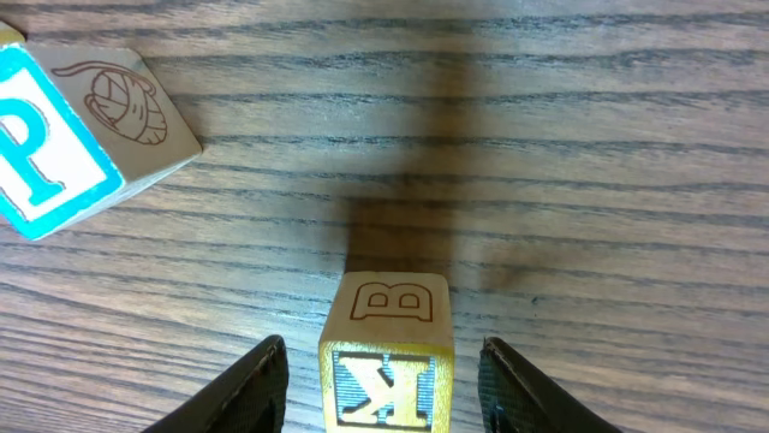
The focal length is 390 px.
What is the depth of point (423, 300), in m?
0.093
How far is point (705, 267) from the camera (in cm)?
10.2
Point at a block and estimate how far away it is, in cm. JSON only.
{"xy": [386, 350], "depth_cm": 8.0}
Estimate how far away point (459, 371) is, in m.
0.122
